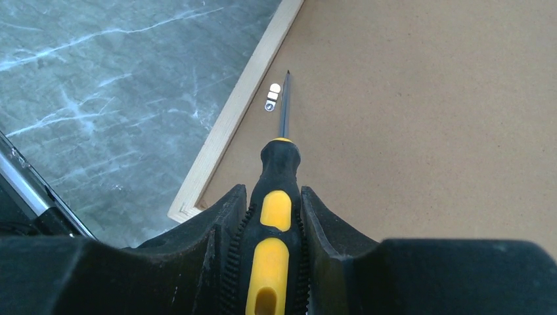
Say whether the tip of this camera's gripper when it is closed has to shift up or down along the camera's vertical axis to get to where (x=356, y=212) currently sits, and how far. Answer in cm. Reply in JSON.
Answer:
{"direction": "down", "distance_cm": 2.5}

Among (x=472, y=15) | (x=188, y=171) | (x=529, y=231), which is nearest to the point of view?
(x=188, y=171)

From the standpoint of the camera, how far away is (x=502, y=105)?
24.7 cm

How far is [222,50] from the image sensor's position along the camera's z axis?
0.247m

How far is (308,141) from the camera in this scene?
0.228 meters

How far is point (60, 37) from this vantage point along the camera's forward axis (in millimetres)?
238

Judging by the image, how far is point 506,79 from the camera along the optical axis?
0.252 metres

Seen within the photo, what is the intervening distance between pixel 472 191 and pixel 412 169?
5.3cm

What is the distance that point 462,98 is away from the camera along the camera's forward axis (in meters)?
0.245

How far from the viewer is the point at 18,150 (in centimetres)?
22.0

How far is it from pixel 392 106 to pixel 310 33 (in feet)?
0.307

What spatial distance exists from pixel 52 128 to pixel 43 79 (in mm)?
44

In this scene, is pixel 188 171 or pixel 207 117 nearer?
pixel 188 171

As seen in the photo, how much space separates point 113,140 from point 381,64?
231 millimetres

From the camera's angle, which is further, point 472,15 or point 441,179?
point 472,15

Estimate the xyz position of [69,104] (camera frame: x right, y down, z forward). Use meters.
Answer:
(-0.174, -0.042, 0.229)

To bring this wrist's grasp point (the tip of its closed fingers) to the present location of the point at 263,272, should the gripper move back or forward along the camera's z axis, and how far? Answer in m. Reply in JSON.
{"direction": "back", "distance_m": 0.059}

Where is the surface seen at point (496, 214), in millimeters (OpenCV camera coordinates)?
(174, 48, 230)

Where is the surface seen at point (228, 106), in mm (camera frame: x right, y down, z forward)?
(-42, -38, 218)

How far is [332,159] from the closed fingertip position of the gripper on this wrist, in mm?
91

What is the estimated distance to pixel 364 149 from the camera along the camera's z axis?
0.231m

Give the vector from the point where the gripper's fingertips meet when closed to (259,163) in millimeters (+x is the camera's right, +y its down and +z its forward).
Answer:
(-13, -13, 73)

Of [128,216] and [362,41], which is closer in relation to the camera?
[128,216]

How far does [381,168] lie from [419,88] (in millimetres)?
79

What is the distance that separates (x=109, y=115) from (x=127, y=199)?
0.231 ft

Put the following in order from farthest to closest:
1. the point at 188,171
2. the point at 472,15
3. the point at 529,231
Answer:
the point at 472,15
the point at 529,231
the point at 188,171

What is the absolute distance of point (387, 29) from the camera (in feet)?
0.825
